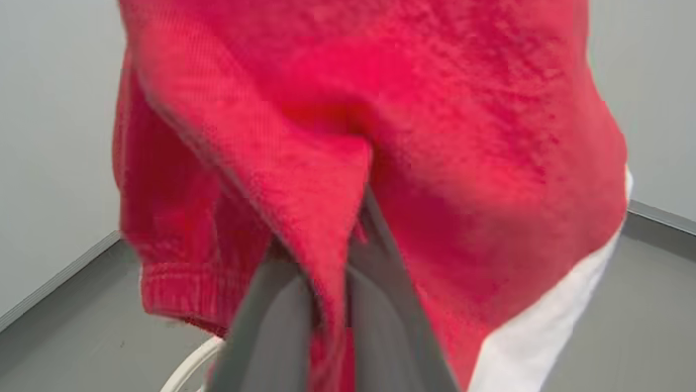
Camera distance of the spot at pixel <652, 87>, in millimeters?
538 mm.
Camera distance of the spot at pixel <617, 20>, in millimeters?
514 mm.
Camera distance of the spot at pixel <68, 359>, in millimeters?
596 mm.
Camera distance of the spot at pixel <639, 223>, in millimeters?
654 mm.
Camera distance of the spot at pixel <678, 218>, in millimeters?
617 mm.
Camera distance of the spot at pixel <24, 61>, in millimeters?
452 mm.
